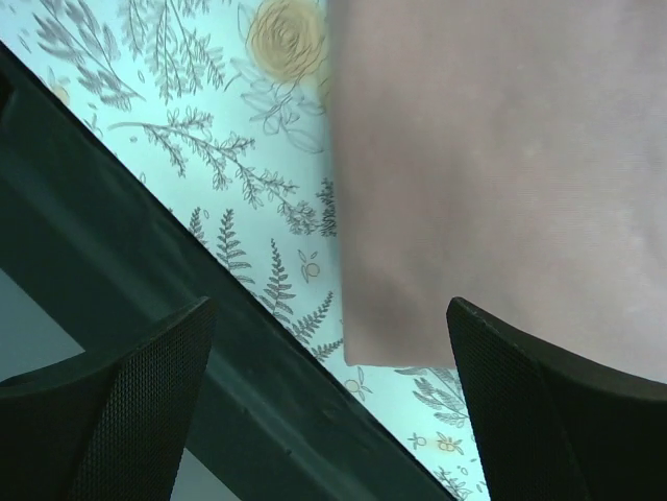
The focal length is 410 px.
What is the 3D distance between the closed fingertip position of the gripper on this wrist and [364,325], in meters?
0.055

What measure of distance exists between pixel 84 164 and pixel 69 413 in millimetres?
214

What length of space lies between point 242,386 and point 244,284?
0.069 metres

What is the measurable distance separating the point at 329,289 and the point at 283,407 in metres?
0.086

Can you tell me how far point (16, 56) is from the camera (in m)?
0.230

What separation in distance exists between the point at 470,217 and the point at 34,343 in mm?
304

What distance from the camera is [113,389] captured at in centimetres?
8.1

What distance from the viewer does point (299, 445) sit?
0.259m

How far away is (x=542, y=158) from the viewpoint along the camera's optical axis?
0.556ft

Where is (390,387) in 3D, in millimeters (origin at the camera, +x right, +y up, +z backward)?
(32, -76, -234)

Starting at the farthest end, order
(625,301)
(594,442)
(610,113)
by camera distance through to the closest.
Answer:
(625,301)
(610,113)
(594,442)

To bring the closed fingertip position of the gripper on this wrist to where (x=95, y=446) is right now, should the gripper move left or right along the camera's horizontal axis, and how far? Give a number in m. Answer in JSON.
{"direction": "left", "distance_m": 0.043}

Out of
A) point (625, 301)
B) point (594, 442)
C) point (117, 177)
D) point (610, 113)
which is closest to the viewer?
point (594, 442)

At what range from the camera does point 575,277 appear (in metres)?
0.181

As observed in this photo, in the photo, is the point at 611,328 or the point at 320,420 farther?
the point at 320,420

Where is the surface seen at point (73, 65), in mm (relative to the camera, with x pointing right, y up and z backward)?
(-144, 105, -223)

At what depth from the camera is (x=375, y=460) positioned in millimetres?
250

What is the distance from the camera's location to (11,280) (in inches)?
10.91

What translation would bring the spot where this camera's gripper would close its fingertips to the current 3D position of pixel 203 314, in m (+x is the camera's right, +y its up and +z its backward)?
(-0.042, -0.001, 0.013)

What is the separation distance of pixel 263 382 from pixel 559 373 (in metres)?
0.201

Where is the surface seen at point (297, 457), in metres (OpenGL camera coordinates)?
(-0.023, -0.130, -0.262)

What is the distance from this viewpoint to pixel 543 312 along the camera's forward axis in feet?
0.614

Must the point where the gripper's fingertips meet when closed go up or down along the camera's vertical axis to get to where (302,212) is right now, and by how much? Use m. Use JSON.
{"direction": "up", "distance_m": 0.042}

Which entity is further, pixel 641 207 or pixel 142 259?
pixel 142 259

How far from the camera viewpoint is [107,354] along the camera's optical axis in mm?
94

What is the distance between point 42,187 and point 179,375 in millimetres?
206
